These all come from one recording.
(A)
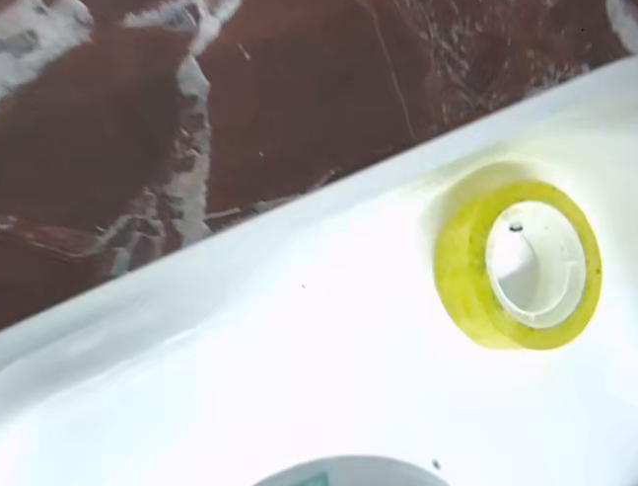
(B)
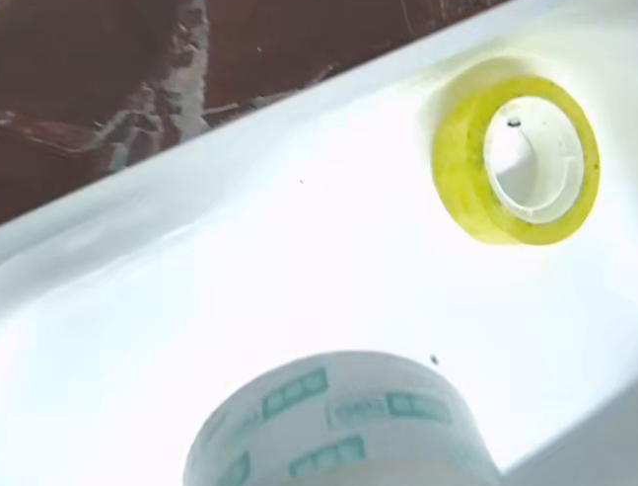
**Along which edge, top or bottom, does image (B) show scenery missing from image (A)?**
bottom

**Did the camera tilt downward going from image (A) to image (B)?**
yes

